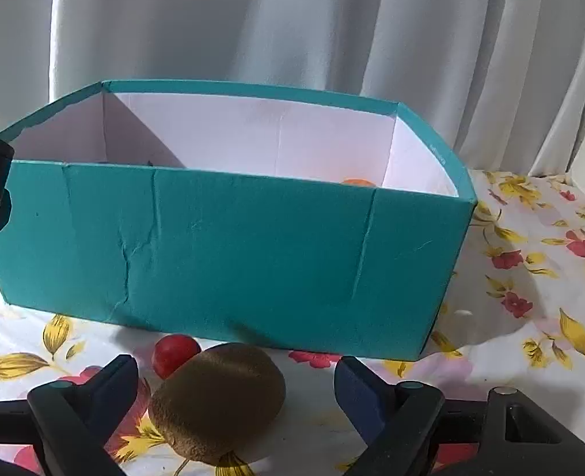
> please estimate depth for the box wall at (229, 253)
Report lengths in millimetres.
215 millimetres or so.
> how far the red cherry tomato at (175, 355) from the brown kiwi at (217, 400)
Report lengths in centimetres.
4.4 centimetres or so.
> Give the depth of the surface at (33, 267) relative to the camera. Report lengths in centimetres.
Approximately 22.9 centimetres.
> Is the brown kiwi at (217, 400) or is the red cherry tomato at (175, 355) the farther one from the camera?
It would be the red cherry tomato.
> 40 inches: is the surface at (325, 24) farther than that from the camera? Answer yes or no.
no
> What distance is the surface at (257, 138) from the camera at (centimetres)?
39.6 centimetres or so.
